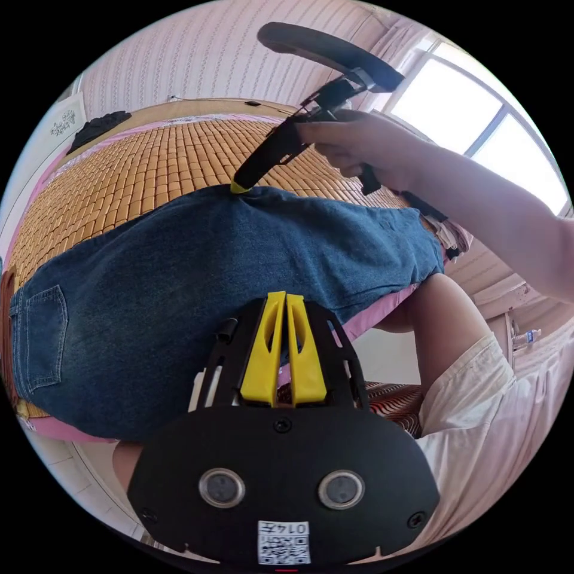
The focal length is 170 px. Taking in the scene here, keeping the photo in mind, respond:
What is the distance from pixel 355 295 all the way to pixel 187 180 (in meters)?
0.39

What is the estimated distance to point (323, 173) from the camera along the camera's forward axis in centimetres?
43.4

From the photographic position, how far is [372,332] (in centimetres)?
95.5

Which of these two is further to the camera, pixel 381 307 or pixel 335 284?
pixel 381 307

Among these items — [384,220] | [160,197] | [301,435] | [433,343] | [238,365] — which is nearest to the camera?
[301,435]

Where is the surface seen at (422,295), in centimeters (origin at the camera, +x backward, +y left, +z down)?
(-39.0, -38.4, 0.8)

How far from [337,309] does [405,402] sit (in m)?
0.32

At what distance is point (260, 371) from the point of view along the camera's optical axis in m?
0.07

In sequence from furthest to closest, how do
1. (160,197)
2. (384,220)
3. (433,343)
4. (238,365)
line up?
1. (384,220)
2. (433,343)
3. (160,197)
4. (238,365)

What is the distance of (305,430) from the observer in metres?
0.04

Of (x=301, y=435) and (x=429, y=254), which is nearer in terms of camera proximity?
(x=301, y=435)

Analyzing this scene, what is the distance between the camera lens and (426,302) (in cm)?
36.8

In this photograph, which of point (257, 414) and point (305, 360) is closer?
point (257, 414)

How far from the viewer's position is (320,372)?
0.07 m

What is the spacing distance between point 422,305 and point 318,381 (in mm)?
478

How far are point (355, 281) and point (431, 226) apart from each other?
28.92 inches

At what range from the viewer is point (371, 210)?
36.9 cm

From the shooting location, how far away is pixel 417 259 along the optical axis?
36.9cm

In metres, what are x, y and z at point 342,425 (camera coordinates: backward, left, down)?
(-0.044, -0.018, 0.045)

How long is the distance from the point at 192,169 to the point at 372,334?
1.13m

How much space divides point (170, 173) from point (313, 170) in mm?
392

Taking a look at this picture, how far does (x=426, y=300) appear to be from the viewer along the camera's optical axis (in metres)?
0.37

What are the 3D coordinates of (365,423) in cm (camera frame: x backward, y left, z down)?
(-4.4, -2.7, 4.5)
